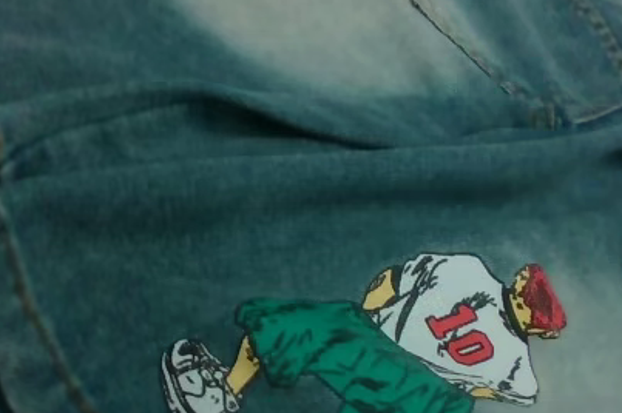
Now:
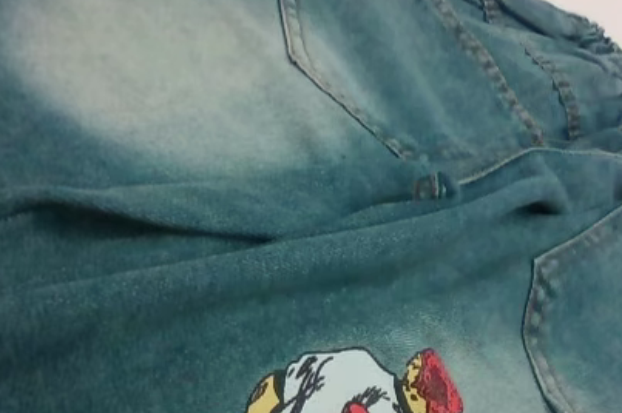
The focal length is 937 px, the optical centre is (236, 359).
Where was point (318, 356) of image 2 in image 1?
[434, 257]
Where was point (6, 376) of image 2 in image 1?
[163, 233]
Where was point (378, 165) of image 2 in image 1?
[494, 101]
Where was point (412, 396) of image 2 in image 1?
[518, 305]
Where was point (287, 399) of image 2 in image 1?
[402, 293]
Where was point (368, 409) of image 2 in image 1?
[475, 311]
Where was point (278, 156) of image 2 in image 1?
[399, 87]
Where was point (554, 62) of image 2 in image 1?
out of view
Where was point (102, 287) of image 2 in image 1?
[248, 164]
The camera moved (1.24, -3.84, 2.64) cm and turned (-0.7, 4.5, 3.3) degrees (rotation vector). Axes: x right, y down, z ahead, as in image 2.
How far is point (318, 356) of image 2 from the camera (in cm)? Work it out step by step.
Match in image 1: (434, 257)
Lens distortion: small
Without the rotation = (434, 257) rotated by (0.7, -4.5, -3.3) degrees = (352, 238)
Shift in y = 238 - 356 = -118 px
Pixels from centre = 238 - 359 = -121 px
Depth = (focal length * move down - pixels from centre * move ahead) / shift = (937 * (-3.84) - (-121) * 2.64) / (-118) = (-3598.08 - (-319.44)) / (-118) = -3278.64 / (-118) = 27.8 cm
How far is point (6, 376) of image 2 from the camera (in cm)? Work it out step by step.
Match in image 1: (163, 233)
Lens distortion: small
Without the rotation = (163, 233) rotated by (0.7, -4.5, -3.3) degrees = (81, 227)
Shift in y = 227 - 376 = -149 px
Pixels from centre = 227 - 359 = -132 px
Depth = (focal length * move down - pixels from centre * move ahead) / shift = (937 * (-3.84) - (-132) * 2.64) / (-149) = (-3598.08 - (-348.48)) / (-149) = -3249.6 / (-149) = 21.8 cm
